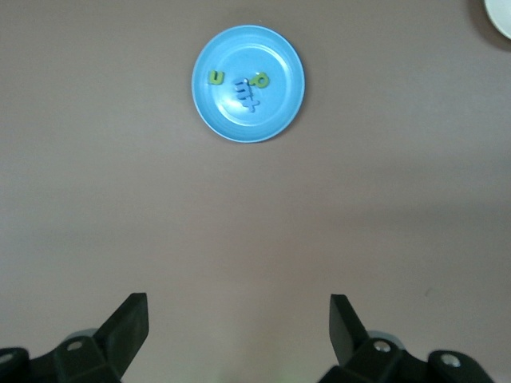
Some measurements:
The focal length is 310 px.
Let's figure out how wide the blue plate is. ~20.1 centimetres.
